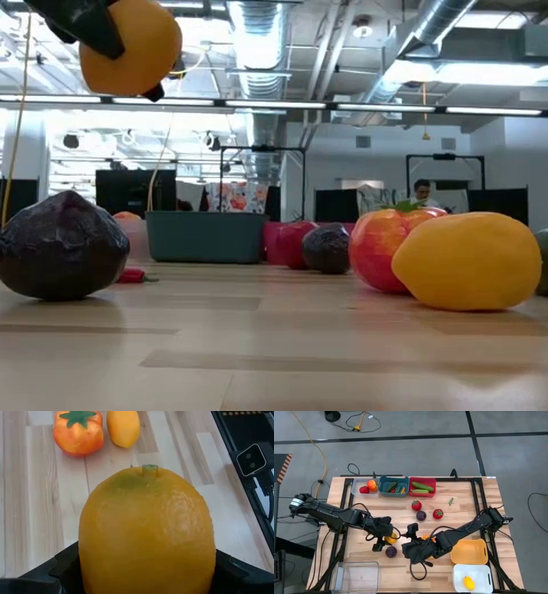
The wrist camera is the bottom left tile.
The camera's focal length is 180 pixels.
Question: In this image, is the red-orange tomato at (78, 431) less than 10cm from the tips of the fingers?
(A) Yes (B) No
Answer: (B) No

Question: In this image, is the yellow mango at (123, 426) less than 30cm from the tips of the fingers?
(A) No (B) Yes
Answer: (B) Yes

